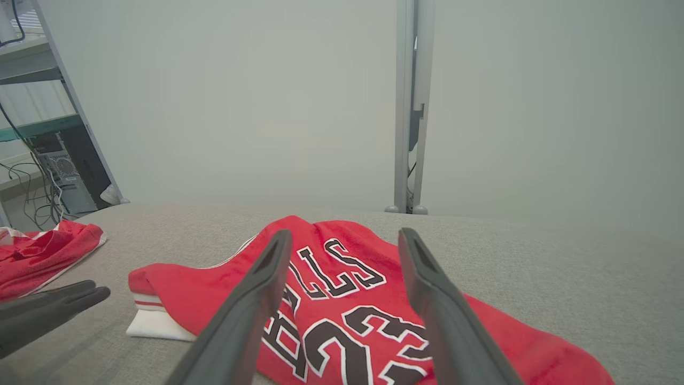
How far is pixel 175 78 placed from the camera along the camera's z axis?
0.649 meters

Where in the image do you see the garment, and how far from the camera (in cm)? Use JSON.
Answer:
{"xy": [342, 278], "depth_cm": 22.8}

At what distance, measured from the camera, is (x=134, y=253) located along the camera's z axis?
350 millimetres

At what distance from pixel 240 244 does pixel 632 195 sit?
0.788 m

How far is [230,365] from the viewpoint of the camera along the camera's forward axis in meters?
0.057

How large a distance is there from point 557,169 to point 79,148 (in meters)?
1.736

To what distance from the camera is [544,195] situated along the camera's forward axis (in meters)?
0.592

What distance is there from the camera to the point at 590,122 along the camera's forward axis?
508 mm

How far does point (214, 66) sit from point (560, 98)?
757 mm

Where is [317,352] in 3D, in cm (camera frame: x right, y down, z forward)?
(-1.5, 8.2, 15.6)

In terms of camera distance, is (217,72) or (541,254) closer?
(541,254)

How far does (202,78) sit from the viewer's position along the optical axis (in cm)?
63.7

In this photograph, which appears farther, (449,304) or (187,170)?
(187,170)

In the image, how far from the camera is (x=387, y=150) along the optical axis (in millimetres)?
638

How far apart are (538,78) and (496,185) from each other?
22.8 cm

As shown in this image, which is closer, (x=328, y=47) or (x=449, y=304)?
(x=449, y=304)

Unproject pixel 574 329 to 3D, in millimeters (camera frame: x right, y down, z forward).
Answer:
(186, 92, 205)

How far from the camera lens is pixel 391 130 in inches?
24.27
